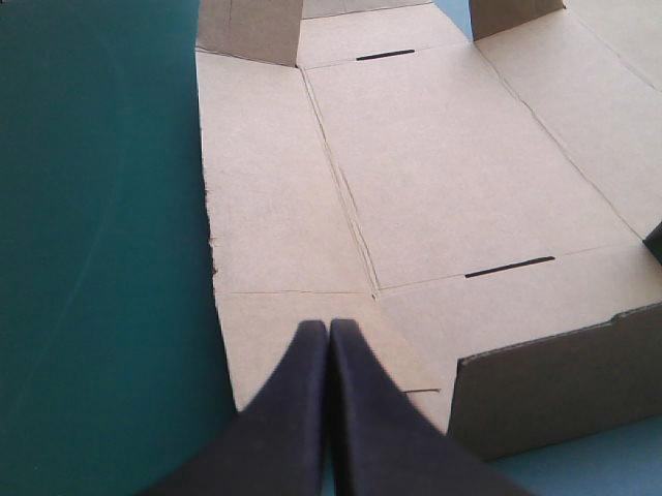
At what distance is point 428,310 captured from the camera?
307mm

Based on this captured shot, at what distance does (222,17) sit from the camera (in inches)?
19.42

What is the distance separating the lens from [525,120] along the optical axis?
0.43 meters

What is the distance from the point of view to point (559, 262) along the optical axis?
0.33m

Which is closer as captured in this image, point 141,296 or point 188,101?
point 141,296

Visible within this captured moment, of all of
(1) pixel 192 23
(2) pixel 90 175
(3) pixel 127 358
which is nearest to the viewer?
(3) pixel 127 358

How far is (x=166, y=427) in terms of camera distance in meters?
0.27

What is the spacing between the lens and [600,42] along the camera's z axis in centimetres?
49.8

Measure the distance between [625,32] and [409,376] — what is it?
1.436ft

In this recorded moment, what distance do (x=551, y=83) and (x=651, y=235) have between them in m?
0.18

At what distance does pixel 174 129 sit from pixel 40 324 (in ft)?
0.64

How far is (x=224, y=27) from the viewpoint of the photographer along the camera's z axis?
497mm

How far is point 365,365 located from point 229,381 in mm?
207

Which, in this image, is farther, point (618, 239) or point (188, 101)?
point (188, 101)

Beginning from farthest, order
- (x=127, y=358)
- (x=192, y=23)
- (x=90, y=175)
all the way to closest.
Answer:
1. (x=192, y=23)
2. (x=90, y=175)
3. (x=127, y=358)

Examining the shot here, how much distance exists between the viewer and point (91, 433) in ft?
0.87

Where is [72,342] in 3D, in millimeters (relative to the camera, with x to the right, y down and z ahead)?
(-149, 71, 304)

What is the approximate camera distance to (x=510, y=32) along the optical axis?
1.704 ft

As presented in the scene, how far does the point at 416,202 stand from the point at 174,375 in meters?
0.20

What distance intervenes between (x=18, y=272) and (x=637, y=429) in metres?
0.38

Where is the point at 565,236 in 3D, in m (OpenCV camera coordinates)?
(0.158, 0.009, 0.341)

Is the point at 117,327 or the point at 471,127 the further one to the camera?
the point at 471,127

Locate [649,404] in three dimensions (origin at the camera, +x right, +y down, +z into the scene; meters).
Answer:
(0.161, 0.091, 0.259)
